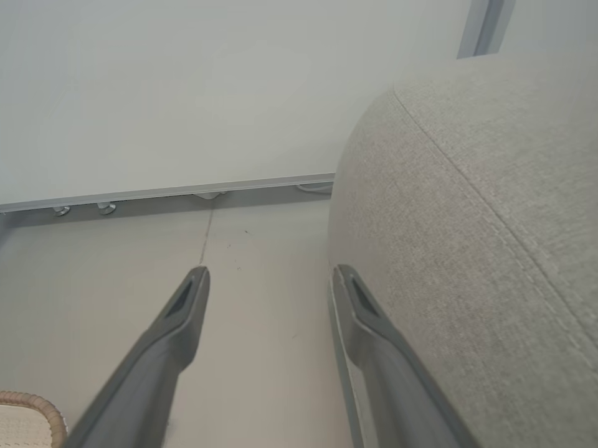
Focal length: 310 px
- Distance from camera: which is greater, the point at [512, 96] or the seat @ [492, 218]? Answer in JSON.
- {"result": "point at [512, 96]"}
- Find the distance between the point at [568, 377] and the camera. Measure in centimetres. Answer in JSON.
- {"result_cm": 9.9}
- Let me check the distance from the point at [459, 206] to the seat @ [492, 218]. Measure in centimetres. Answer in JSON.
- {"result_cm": 1.9}
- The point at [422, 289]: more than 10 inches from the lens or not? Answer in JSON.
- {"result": false}
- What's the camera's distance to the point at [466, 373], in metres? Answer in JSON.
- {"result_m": 0.127}
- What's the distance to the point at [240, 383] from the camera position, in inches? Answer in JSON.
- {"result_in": 15.8}
